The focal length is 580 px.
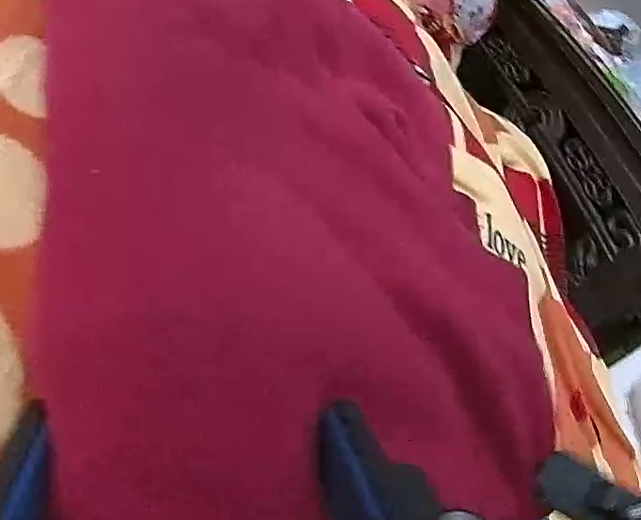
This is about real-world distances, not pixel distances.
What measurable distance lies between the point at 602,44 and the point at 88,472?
5.270ft

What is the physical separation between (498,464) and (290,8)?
16.2cm

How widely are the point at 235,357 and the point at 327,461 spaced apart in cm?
2.8

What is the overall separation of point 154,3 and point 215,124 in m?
0.04

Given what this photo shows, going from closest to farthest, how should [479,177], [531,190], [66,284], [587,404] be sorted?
[66,284], [479,177], [587,404], [531,190]

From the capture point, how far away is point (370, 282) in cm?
14.8

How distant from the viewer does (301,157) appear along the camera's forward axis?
15.1 centimetres

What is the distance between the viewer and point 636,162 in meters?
1.09

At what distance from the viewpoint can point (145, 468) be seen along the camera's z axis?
0.318 feet

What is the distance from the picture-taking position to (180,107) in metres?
0.13

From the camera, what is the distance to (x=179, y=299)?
112mm

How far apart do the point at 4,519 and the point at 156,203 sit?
7.3 cm

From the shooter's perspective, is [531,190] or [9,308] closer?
[9,308]

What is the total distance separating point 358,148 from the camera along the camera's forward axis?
0.17m

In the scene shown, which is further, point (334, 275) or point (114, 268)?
point (334, 275)

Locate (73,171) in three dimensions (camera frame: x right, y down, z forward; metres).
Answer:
(-0.056, -0.021, 0.122)

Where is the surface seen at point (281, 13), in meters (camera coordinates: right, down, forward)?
(-0.010, -0.082, 0.181)

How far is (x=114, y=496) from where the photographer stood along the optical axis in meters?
0.09

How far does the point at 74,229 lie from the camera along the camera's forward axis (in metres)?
0.12

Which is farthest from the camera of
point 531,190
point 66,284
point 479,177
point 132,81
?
point 531,190

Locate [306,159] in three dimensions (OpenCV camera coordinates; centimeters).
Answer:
(-0.3, -2.7, 15.2)

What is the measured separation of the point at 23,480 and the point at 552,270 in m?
0.80

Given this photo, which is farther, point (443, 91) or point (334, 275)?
point (443, 91)
